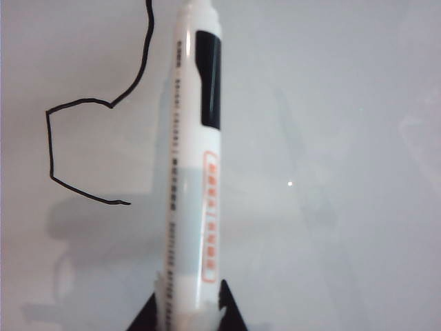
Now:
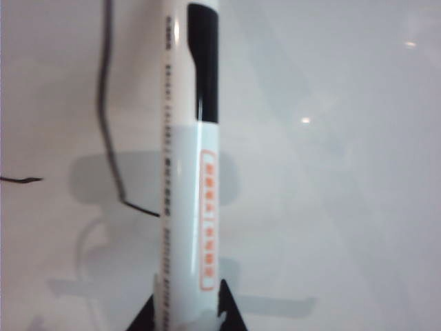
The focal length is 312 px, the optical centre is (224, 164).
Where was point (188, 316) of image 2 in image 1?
moved
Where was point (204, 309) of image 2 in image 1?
moved
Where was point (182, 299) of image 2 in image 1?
moved
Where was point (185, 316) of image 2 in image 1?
moved
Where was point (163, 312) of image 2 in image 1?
on the gripper
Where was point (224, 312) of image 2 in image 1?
on the gripper
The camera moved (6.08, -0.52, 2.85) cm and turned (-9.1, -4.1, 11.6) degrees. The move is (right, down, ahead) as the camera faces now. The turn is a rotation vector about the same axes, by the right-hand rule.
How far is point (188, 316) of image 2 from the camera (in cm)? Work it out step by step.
Match in image 1: it moved, so can't triangulate
Estimated depth ≈ 7.8 cm
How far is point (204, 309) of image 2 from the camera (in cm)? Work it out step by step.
Match in image 1: it moved, so can't triangulate
Estimated depth ≈ 8.0 cm
